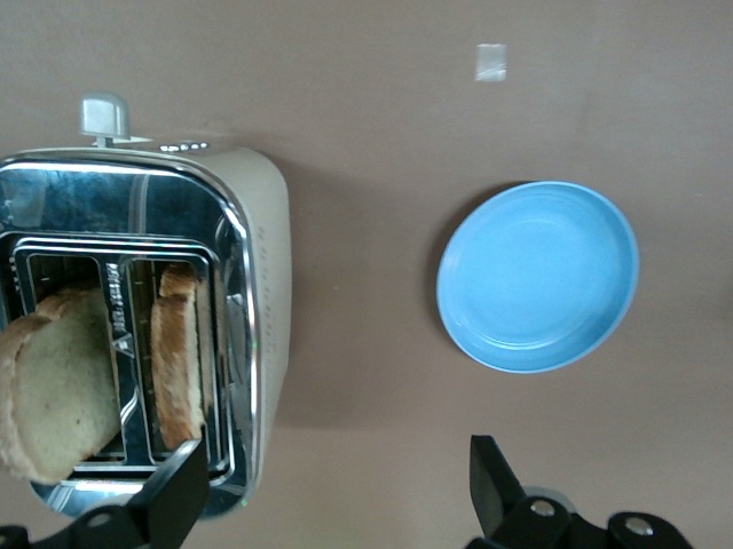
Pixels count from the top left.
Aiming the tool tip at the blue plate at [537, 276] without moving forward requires 178 millimeters to the right and 41 millimeters up.
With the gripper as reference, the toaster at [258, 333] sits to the left.
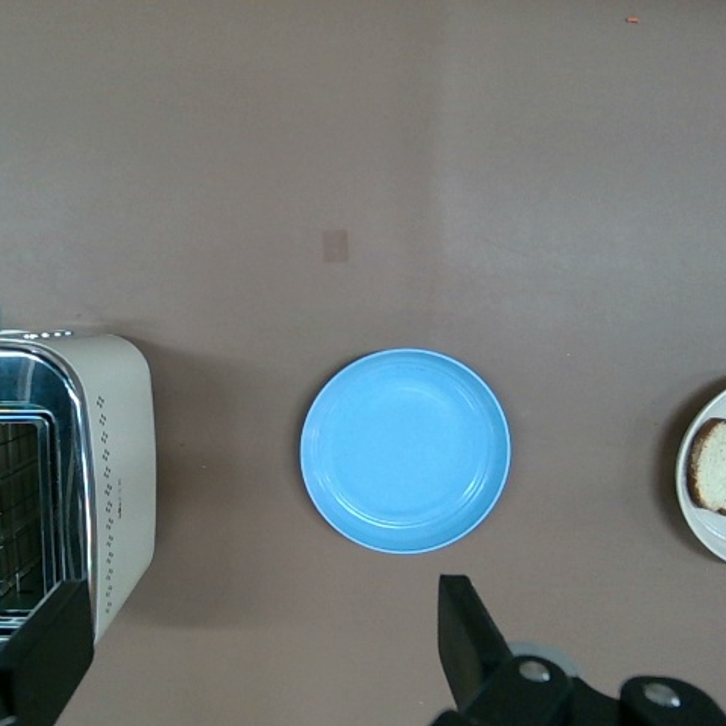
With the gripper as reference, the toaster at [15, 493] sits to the left.
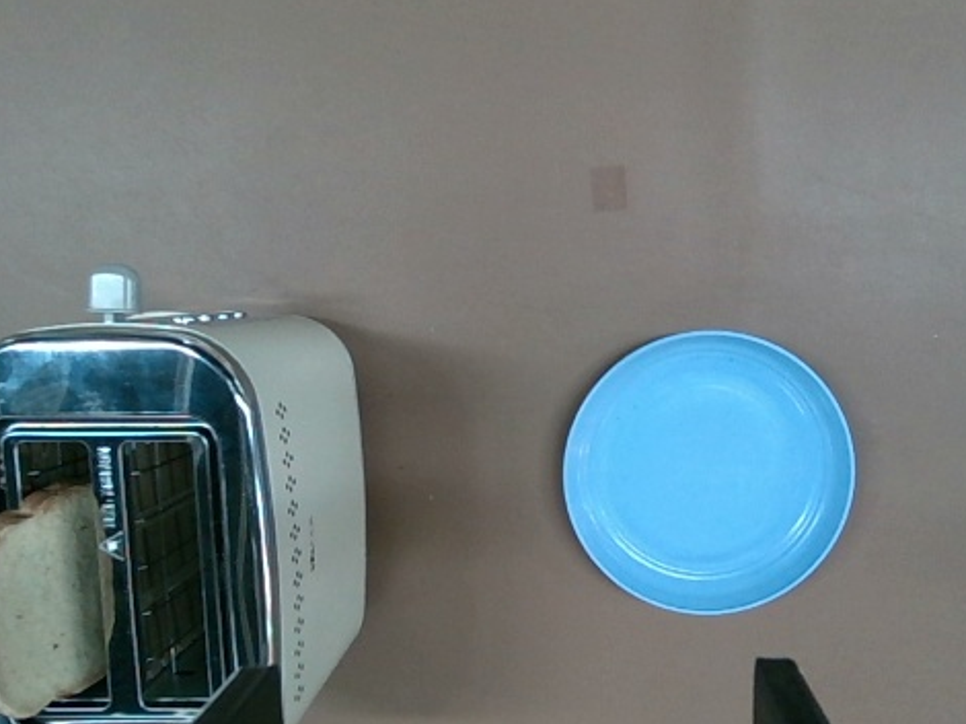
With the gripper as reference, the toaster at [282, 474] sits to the left.
